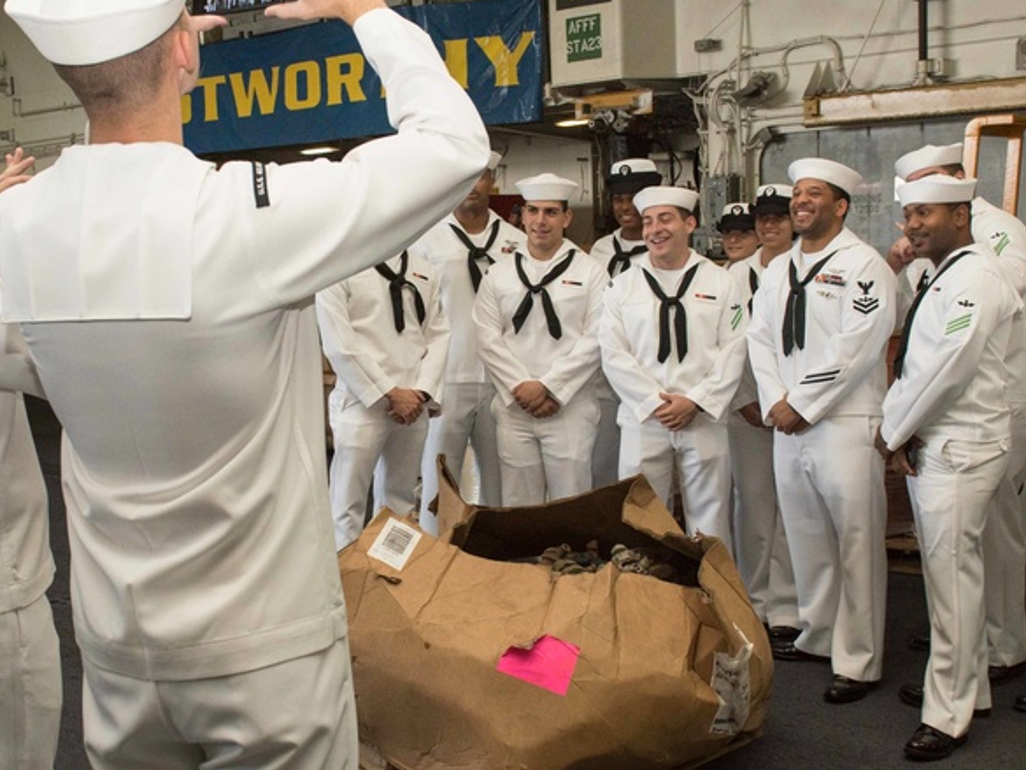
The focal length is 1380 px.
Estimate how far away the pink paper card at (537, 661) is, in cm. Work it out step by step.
Opposite edges: (499, 656), (570, 683)
True span ≈ 19.3 cm
Apparent span = sqrt((570 - 499)^2 + (683 - 656)^2) = 76 px
Distance from the camera = focal length * true span / apparent span = 1380 * 19.3 / 76 = 350.4 cm
